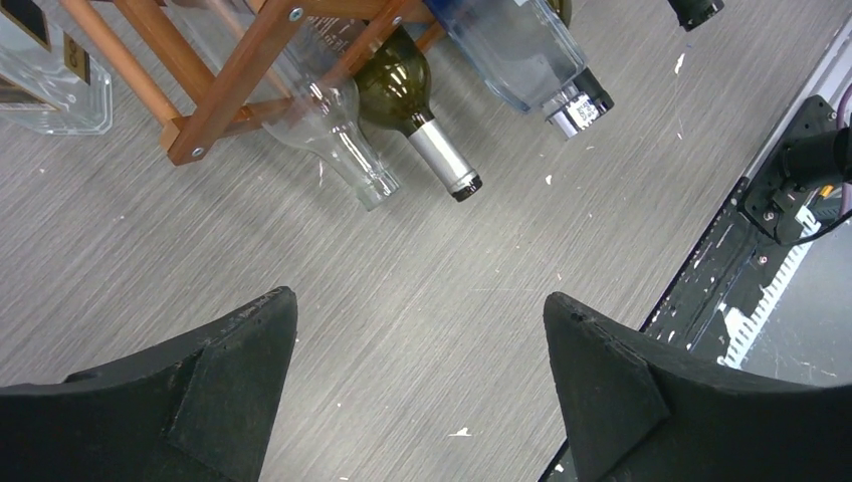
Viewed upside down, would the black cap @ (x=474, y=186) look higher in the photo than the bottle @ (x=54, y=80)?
yes
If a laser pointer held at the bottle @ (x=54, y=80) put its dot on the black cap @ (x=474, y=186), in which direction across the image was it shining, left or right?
right
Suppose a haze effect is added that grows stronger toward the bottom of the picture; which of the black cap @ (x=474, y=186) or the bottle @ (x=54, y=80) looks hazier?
the black cap
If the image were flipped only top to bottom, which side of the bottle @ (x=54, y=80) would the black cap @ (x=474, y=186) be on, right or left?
right
